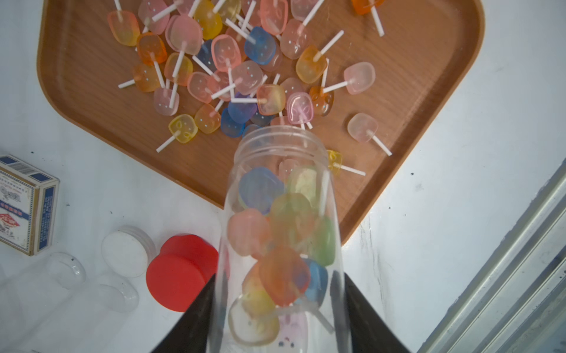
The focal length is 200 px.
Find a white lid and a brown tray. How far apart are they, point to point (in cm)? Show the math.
White lid: pixel (128, 246), depth ≈ 21.4 cm
Brown tray: pixel (423, 55), depth ≈ 15.0 cm
Difference in the image plane ≈ 31.5 cm
Depth difference = 21.4 − 15.0 = 6.4 cm
Total distance = √(difference in the image plane² + depth difference²) = √(31.5² + 6.4²) = 32.1 cm
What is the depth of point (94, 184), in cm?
21.1
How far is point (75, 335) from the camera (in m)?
0.189
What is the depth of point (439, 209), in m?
0.181
